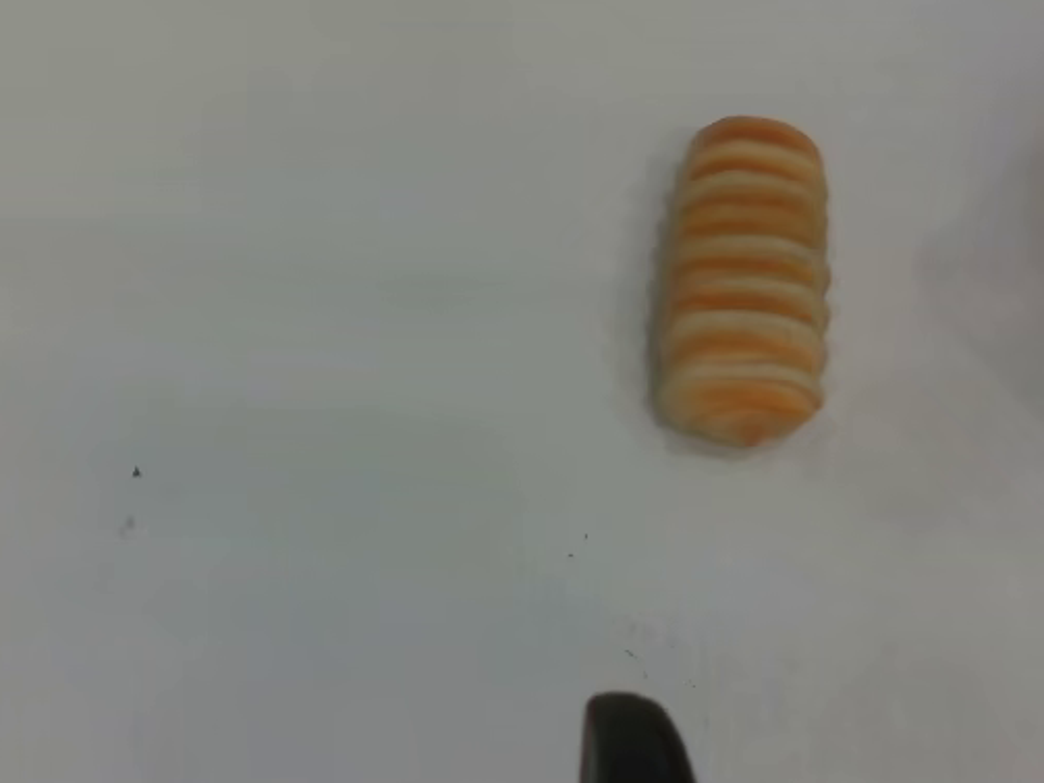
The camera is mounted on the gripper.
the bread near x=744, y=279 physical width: 7 centimeters
